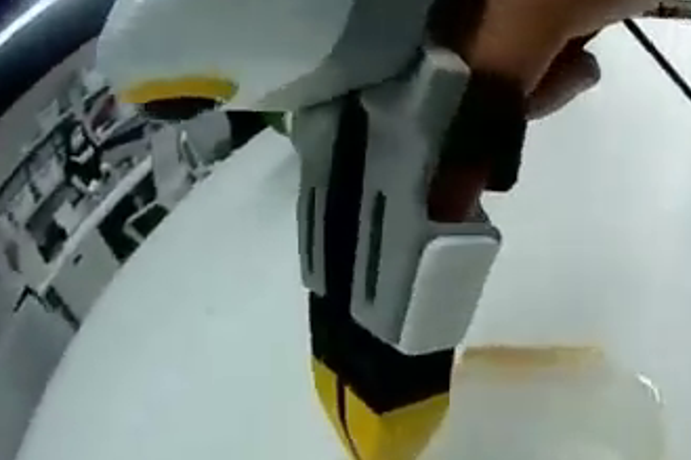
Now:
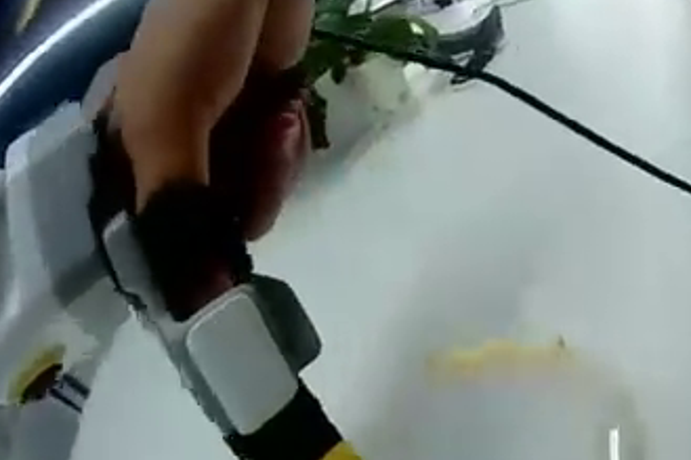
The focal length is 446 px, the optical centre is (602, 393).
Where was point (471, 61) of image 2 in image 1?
hidden
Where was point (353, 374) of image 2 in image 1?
hidden
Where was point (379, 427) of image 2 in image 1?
hidden
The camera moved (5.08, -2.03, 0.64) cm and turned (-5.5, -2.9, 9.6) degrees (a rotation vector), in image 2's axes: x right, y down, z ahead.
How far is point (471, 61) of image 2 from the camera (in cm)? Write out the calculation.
Match in image 1: hidden, so can't triangulate
Depth ≈ 55.1 cm
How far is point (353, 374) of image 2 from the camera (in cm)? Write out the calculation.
Match in image 1: hidden, so can't triangulate
Depth ≈ 27.8 cm
